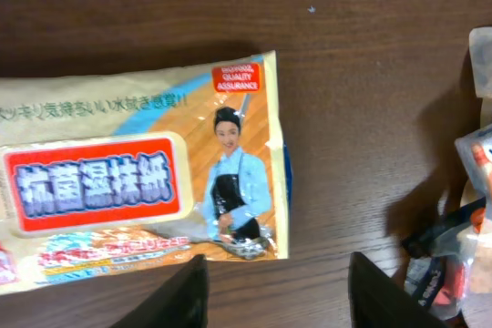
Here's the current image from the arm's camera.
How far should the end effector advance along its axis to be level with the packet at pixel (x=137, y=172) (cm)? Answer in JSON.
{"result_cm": 7}

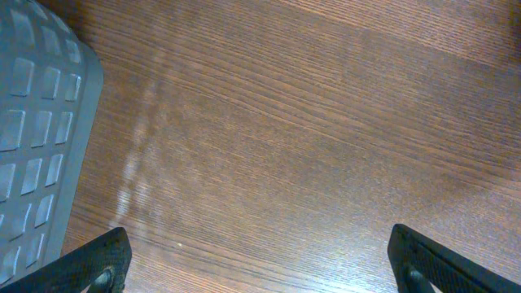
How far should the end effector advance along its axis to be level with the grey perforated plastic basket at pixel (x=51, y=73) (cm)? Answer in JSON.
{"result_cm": 12}

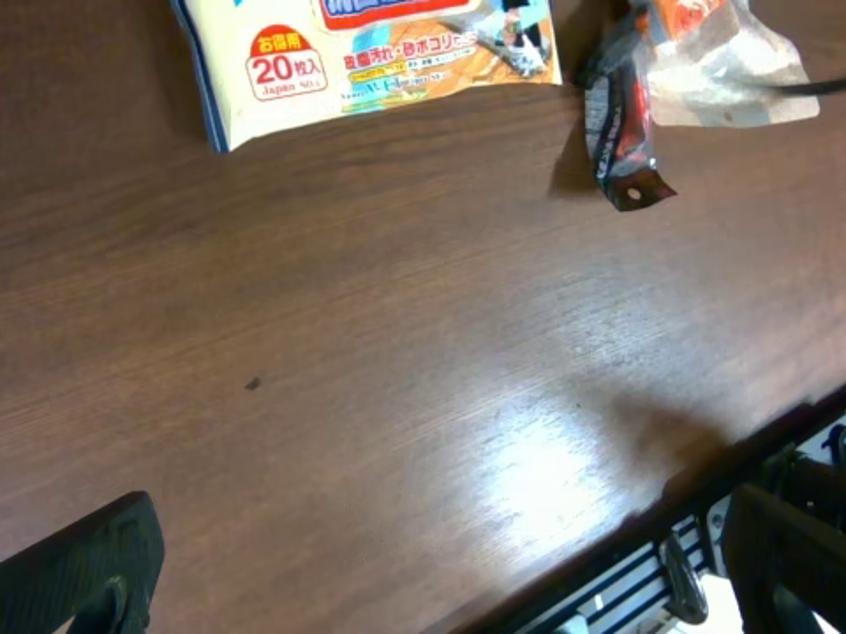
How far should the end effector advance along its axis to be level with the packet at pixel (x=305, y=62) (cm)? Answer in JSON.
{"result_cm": 25}

